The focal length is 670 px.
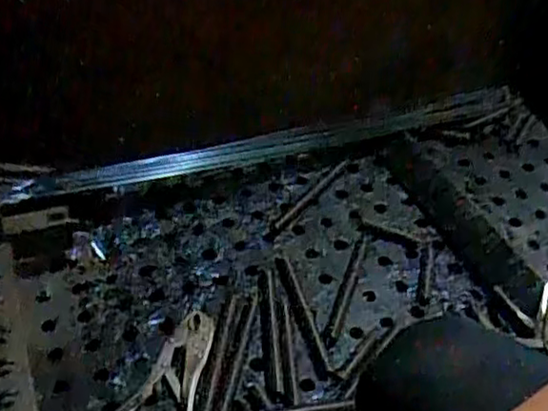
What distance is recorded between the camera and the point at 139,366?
35.44 inches

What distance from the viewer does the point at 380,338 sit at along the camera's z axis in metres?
0.956

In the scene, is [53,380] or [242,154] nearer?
[53,380]

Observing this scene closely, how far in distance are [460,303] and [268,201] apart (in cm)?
35.1

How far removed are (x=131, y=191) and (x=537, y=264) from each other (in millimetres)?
659

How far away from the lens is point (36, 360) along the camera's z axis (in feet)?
2.869

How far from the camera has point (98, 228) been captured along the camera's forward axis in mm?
1047

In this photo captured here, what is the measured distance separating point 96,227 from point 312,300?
0.354 metres

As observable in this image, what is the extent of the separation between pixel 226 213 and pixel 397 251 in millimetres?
286

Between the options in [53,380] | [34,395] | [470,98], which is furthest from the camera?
[470,98]

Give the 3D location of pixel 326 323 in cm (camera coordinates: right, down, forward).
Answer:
(7.8, 17.5, 99.8)

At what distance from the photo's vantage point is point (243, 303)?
0.990 m

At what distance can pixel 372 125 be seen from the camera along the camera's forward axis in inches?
46.10

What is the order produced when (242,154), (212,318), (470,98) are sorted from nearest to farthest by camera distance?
1. (212,318)
2. (242,154)
3. (470,98)

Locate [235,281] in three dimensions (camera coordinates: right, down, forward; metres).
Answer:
(-0.058, 0.116, 1.018)

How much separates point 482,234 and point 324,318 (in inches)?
12.11

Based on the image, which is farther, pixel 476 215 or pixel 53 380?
pixel 476 215

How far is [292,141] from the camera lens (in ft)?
3.774

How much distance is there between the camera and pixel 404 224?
113.1 cm

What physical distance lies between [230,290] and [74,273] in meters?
0.234

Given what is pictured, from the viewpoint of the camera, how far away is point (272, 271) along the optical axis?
104.4 centimetres

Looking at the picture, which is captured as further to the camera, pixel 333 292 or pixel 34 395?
pixel 333 292

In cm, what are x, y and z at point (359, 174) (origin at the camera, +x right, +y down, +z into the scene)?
(15.0, -5.5, 118.3)
